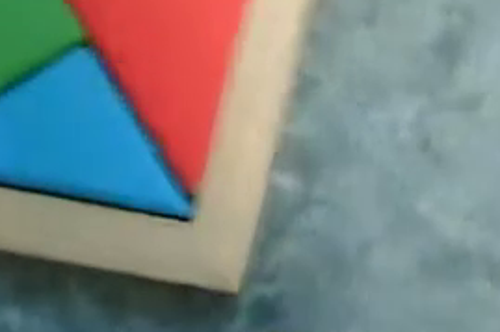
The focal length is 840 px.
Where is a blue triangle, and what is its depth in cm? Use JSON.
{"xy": [60, 132], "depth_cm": 13.7}
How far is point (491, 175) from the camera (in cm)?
14.4
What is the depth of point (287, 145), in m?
0.146
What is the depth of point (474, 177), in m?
0.144
